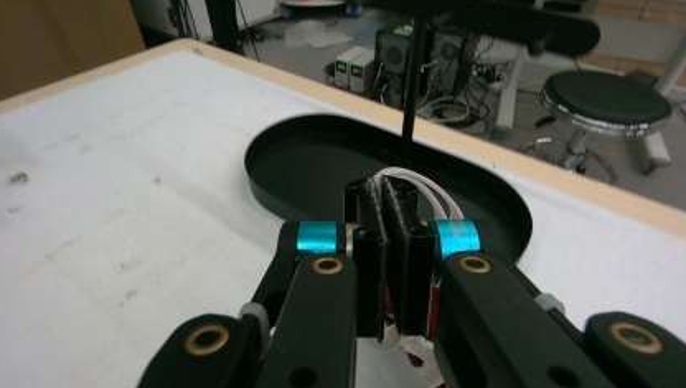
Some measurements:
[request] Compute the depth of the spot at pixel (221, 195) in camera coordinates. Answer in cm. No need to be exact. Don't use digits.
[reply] thirty-seven centimetres
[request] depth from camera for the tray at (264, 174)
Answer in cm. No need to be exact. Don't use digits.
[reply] forty centimetres
